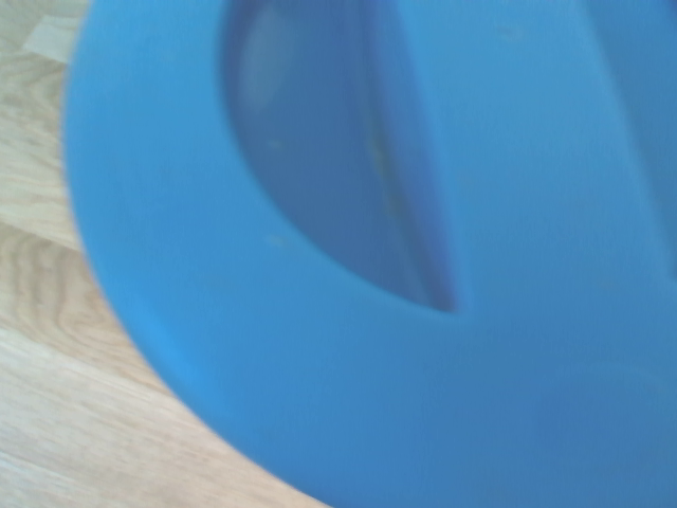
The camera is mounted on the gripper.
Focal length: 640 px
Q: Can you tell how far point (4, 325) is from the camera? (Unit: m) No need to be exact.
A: 0.35 m
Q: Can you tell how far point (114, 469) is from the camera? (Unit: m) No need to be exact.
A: 0.32 m
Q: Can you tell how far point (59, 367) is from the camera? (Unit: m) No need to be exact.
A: 0.34 m
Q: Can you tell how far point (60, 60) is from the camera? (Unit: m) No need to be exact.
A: 0.42 m
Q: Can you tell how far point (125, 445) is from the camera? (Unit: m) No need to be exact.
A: 0.33 m
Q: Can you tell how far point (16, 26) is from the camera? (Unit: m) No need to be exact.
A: 0.43 m
